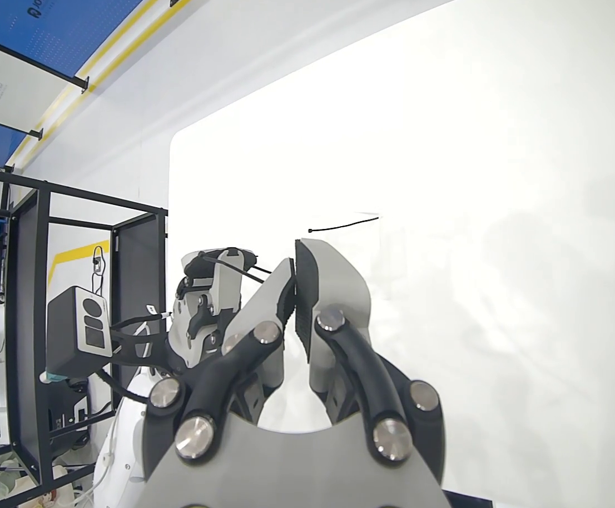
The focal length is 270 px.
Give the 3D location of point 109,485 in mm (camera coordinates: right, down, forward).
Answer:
(-234, 275, 303)

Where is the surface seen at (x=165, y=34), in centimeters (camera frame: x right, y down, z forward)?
(-113.8, -173.9, 189.8)

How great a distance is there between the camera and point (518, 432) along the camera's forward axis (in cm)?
27.2

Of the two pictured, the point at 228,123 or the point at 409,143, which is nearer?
the point at 409,143

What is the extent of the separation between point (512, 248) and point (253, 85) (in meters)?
1.548

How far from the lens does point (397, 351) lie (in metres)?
0.339

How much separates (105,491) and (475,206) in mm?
554

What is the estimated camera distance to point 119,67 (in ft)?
7.153

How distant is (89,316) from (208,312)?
10.0 centimetres

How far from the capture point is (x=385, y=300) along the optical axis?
35.0cm

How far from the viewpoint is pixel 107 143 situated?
6.909 ft

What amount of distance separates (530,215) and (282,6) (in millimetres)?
1794

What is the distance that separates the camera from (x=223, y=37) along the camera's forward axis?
61.84 inches

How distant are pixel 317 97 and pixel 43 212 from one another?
73.7 cm

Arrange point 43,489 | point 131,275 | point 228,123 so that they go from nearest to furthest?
1. point 228,123
2. point 43,489
3. point 131,275

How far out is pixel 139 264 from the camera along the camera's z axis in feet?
3.373

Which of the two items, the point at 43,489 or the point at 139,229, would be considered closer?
the point at 43,489

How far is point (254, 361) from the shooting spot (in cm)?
8.0

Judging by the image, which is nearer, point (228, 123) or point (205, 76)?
point (228, 123)

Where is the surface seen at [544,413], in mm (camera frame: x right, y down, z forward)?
(240, 163, 262)

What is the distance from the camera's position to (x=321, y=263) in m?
0.100

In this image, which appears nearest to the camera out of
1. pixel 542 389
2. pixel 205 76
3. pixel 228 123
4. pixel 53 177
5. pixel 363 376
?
pixel 363 376

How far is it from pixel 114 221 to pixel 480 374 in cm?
236.5
